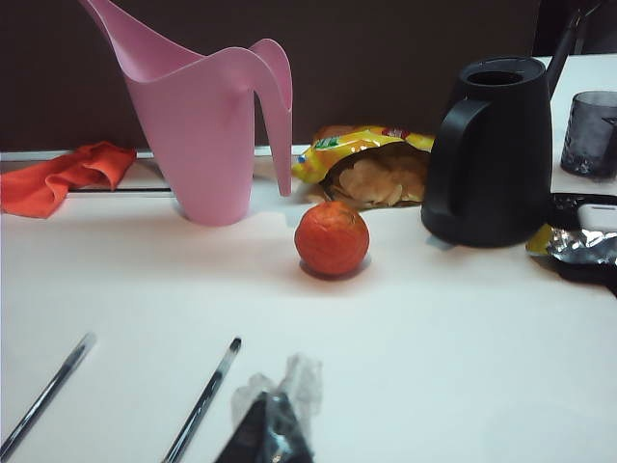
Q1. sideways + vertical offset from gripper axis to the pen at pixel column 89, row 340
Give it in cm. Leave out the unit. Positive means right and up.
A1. [-19.5, -20.5]

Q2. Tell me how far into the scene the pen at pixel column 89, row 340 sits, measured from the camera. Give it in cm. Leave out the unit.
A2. 39.0

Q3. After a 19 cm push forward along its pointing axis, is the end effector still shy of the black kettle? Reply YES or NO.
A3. YES.

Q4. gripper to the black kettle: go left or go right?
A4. right

